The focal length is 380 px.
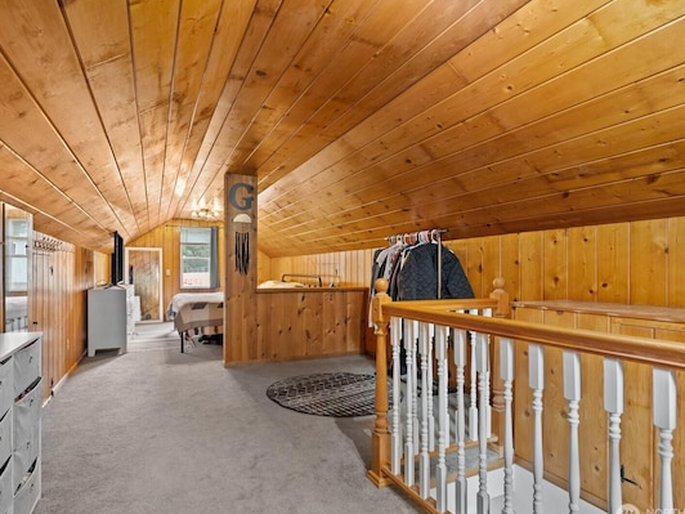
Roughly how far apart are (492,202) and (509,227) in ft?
0.98

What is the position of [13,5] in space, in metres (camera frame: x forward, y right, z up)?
(0.86, -0.77, 0.59)

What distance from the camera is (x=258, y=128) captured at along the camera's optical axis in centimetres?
257

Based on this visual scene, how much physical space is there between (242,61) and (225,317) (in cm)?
292

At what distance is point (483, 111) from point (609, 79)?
0.54m

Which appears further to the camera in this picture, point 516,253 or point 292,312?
point 292,312

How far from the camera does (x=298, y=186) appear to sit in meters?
4.00

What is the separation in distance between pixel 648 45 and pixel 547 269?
1.53 metres

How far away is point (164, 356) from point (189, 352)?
0.32 metres

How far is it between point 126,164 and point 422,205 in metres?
2.17

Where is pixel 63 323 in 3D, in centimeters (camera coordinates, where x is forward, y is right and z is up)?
(340, -258, -62)

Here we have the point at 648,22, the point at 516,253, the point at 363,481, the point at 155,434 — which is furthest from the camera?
the point at 516,253

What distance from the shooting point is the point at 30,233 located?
92.7 inches

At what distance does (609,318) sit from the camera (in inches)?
71.0

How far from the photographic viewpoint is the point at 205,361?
426 centimetres

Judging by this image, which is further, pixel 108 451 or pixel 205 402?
pixel 205 402

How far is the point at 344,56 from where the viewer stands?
172 cm

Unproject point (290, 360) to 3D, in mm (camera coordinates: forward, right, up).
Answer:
(4317, -602, -1170)

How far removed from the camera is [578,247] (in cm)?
245

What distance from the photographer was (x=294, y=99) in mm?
2142

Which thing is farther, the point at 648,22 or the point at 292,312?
the point at 292,312

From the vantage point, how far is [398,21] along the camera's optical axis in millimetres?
1491

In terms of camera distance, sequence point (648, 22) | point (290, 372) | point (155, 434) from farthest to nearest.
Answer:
point (290, 372), point (155, 434), point (648, 22)
